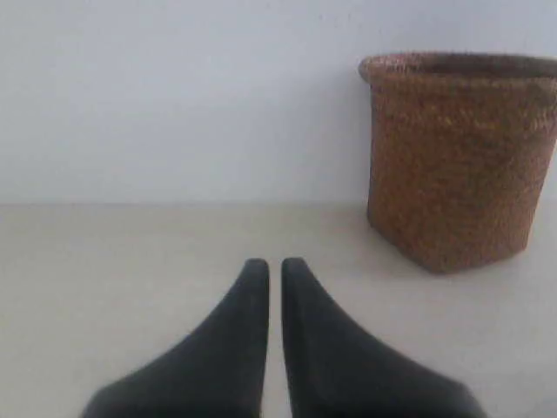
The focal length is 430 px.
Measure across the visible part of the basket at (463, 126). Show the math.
Physical size ≈ 30.0 cm
Edge pixels: (458, 54), (458, 270)
Size in pixels = 270 - 54 = 216 px
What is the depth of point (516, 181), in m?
0.474
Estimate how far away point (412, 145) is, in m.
0.484
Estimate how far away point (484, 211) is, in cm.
48.6
